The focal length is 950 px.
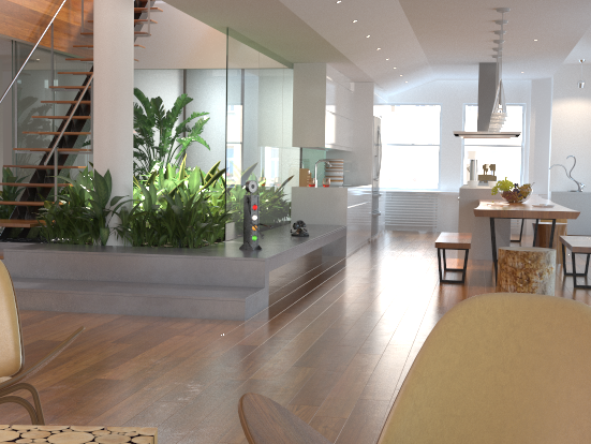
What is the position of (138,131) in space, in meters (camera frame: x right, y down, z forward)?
(-1.86, -1.08, 11.28)

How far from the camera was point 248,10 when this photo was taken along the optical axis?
24.6 ft

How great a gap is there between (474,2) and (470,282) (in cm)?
253

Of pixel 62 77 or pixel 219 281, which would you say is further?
pixel 62 77

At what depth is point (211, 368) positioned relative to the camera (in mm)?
4880

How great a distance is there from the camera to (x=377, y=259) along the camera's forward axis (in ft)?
36.1

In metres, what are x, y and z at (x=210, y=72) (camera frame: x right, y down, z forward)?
(-1.08, -1.90, 12.12)

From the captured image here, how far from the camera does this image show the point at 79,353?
520cm

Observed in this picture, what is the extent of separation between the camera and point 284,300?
7.41m

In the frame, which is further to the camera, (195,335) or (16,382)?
(195,335)

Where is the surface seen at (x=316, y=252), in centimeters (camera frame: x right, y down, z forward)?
(25, 35, 1094)

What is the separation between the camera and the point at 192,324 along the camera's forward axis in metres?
6.23

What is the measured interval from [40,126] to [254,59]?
8.35ft

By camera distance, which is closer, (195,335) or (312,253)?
(195,335)

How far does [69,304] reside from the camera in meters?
6.65

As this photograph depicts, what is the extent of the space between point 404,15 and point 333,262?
2.83m

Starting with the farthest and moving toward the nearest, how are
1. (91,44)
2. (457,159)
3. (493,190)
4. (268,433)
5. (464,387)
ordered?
(457,159), (91,44), (493,190), (464,387), (268,433)

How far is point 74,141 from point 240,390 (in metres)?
5.59

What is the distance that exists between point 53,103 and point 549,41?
18.3 ft

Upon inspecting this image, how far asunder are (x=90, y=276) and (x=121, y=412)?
3394 mm

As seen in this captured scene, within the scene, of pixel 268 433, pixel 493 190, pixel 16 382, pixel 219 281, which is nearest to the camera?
pixel 268 433

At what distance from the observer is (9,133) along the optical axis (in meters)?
12.8

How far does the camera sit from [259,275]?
6.99 m
